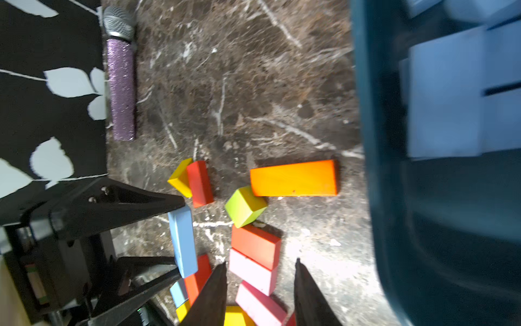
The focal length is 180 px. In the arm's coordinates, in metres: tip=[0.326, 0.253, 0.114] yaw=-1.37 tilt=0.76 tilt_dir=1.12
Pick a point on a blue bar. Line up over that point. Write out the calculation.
Blue bar: at (183, 240)
Spot straight below the gripper: (322, 222)
Gap right in the picture: about -0.092 m
Gap up in the picture: about -0.012 m
Picture right, in the arm's axes = (cos(yaw), sin(yaw)) = (cos(-1.37), sin(-1.37)) = (0.199, -0.980)
Picture up, in the arm's axes = (-sin(yaw), cos(yaw)) = (0.980, 0.199)
Move = gap right * picture right + gap up * picture up = -0.092 * (0.199, -0.980) + (-0.012) * (0.980, 0.199) = (-0.030, 0.088) m
Target = tip + move = (0.326, 0.253) + (-0.030, 0.088) = (0.296, 0.341) m
Length of the move = sqrt((-0.030)^2 + 0.088^2) = 0.093 m
Lined up already (within 0.02 m)? 0.093 >= 0.02, so no
